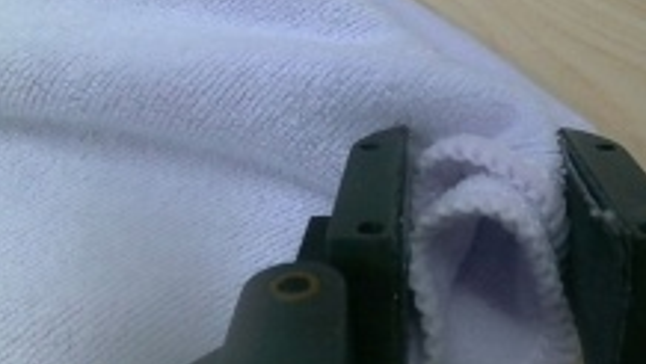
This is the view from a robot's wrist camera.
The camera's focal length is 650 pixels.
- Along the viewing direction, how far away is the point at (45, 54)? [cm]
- 12 cm.
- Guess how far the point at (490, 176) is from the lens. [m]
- 0.09 m.
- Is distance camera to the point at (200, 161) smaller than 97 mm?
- Nope.
